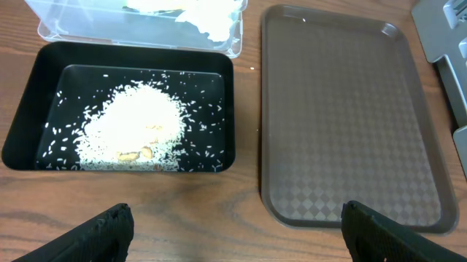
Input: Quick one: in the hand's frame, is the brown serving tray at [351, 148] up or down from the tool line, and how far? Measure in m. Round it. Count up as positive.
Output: -0.12
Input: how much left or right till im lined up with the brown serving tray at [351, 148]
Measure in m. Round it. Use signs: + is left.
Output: -0.18
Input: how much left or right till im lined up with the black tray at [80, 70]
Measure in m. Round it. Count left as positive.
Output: 0.24
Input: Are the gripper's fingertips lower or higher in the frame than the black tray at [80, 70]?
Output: lower
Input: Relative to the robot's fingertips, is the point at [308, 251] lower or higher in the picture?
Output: lower
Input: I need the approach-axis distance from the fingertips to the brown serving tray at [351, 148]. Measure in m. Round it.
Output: 0.26
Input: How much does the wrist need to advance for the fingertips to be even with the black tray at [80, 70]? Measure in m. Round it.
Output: 0.30
